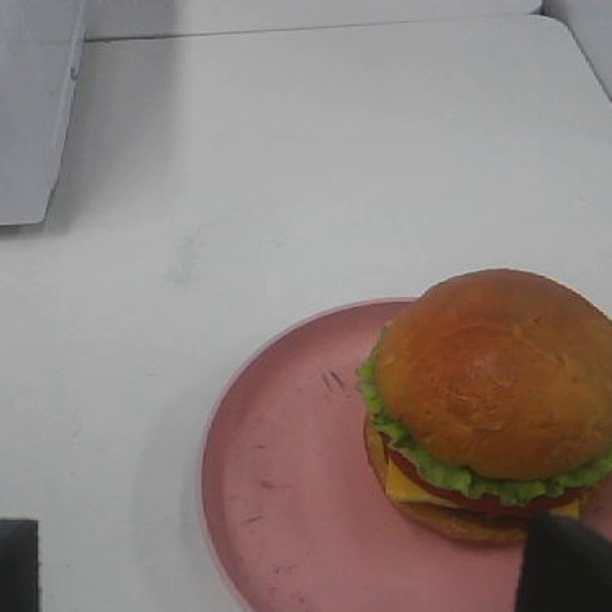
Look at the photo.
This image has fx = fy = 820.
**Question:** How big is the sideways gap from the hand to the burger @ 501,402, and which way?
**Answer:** 9.1 cm right

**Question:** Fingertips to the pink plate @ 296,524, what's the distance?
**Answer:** ~26.6 cm

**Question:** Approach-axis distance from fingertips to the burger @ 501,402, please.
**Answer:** ~18.9 cm

